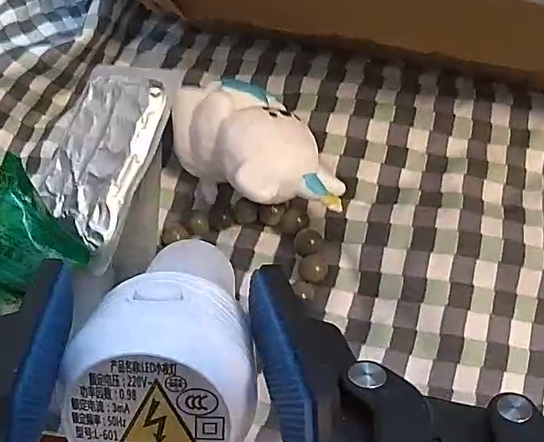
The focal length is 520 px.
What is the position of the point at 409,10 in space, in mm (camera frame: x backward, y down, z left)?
(-182, -78, -56)

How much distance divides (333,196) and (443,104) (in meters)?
0.07

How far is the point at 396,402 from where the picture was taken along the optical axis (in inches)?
3.05

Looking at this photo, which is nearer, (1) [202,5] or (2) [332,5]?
(2) [332,5]

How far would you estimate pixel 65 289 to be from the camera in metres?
0.10

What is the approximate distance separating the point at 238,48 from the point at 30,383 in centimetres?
22.2

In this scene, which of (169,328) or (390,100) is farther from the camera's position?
(390,100)

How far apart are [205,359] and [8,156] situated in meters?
0.17

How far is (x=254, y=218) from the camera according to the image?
0.721ft

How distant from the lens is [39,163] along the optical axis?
0.805ft

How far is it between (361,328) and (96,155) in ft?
0.43

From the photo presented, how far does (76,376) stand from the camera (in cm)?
9.0

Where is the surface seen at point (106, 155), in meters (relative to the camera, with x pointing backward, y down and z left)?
(-0.213, -0.028, 0.071)

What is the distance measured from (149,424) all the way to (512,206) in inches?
6.58

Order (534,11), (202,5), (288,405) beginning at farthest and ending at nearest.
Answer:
(202,5) > (534,11) > (288,405)

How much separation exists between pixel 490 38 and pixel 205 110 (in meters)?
0.12

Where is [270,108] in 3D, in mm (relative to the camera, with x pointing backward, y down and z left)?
(-196, -43, 0)

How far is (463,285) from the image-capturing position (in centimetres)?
18.6

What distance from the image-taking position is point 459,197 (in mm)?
203

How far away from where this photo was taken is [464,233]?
19.4 cm

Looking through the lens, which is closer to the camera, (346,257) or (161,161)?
(346,257)

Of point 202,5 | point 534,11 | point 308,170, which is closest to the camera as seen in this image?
point 534,11

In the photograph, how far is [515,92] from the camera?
218 mm
